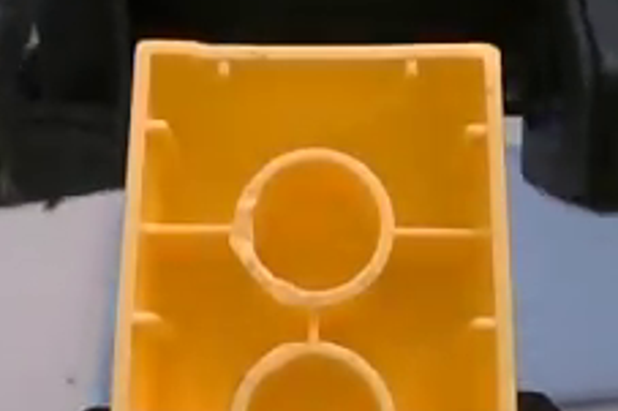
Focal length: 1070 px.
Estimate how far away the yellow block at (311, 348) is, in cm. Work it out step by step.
Physical size ≈ 3.2 cm
Edge pixels: (118, 347), (513, 351)
Size in the image = √((513 - 118)² + (351 - 347)²) = 395 px
Depth = focal length × physical size / size in the image = 1070 × 3.2 / 395 = 8.7 cm
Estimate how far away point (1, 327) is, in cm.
65.7
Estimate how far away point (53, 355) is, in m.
0.632
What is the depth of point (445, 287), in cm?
8.9
